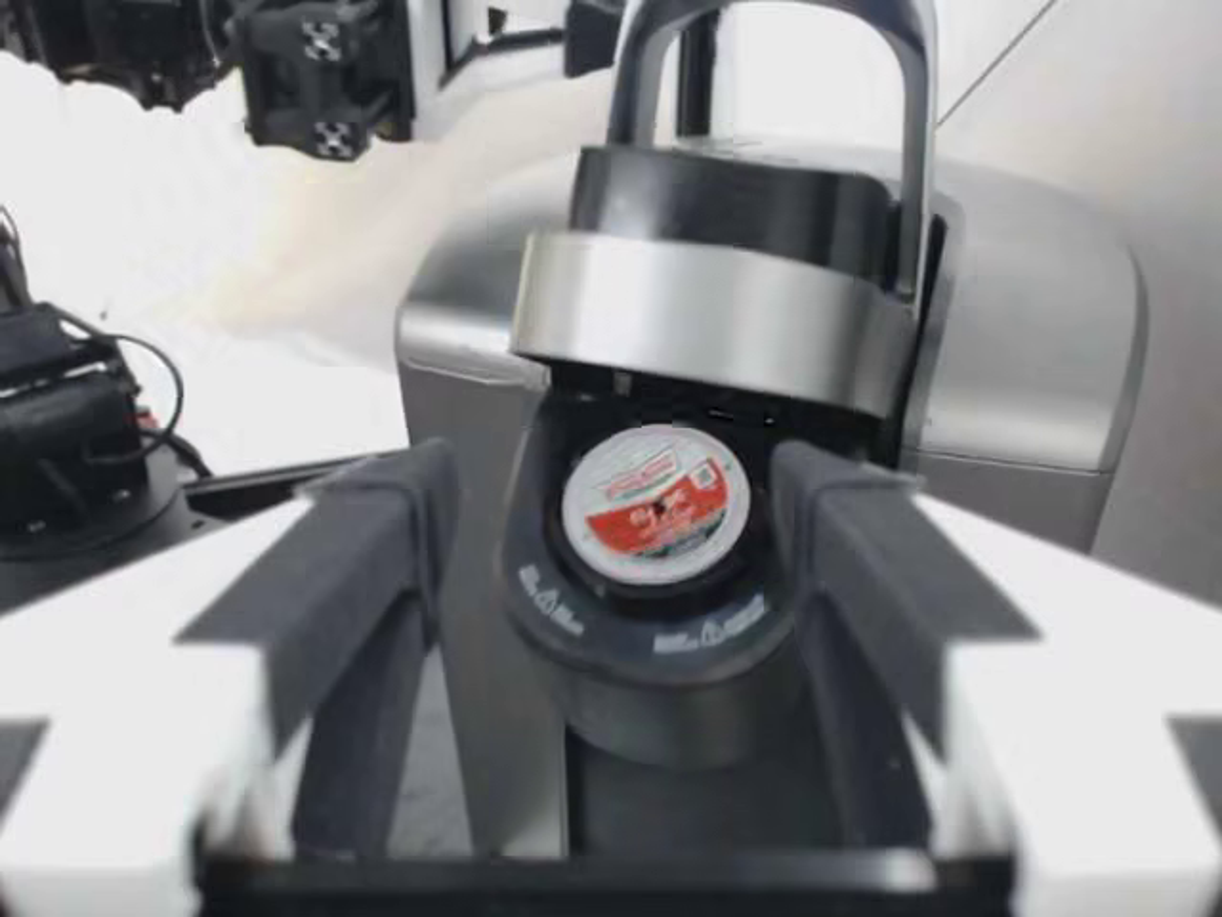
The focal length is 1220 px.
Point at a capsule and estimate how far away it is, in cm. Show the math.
Location: (652, 501)
Edges: (562, 505), (749, 505)
Size in the image = 749 - 562 = 187 px
Real size ≈ 4.7 cm
Distance from the camera = focal length * real size / size in the image = 1220 * 4.7 / 187 = 30.7 cm
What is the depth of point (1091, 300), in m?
0.384
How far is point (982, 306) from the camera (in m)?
0.381
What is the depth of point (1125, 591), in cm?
7.8
